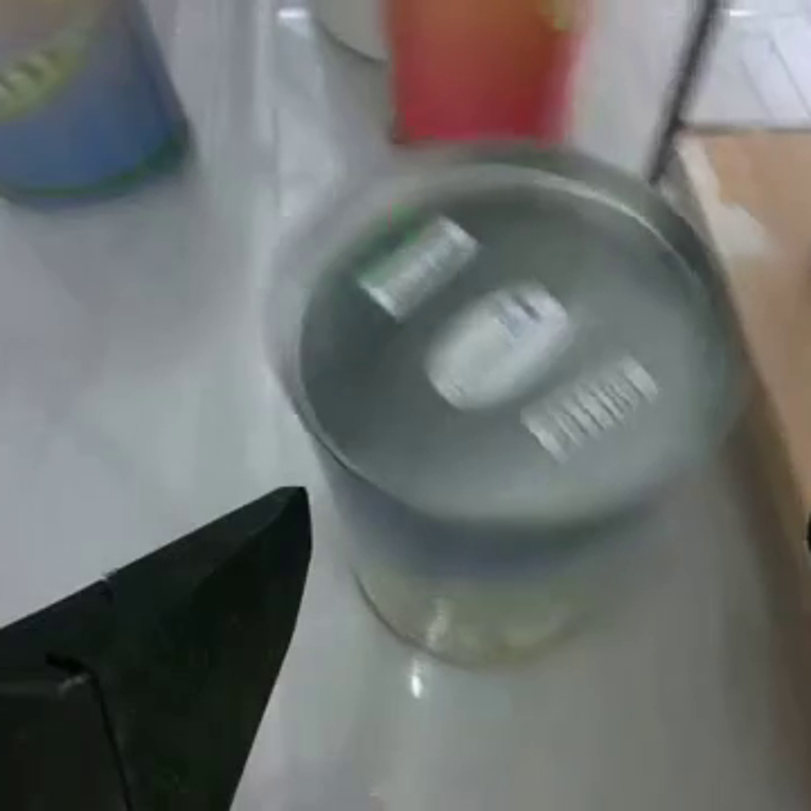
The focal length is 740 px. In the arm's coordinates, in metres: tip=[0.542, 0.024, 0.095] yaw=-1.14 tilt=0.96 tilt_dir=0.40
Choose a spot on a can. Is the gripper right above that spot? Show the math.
Can: pixel (512, 386)
Going straight down, the gripper lands at: (577, 529)
Gap right in the picture ≈ -0.010 m
Gap up in the picture ≈ 0.018 m
Picture right, in the arm's axes = (cos(yaw), sin(yaw)) = (cos(-1.14), sin(-1.14)) = (0.418, -0.909)
Picture up, in the arm's axes = (-sin(yaw), cos(yaw)) = (0.909, 0.418)
Move = gap right · picture right + gap up · picture up = -0.010 · (0.418, -0.909) + 0.018 · (0.909, 0.418) = (0.012, 0.017) m
Target = tip + move = (0.542, 0.024) + (0.012, 0.017) = (0.554, 0.041) m
Length of the move = √(0.012² + 0.017²) = 0.021 m
Lined up (within 0.02 m)? 0.021 ≥ 0.02, so no
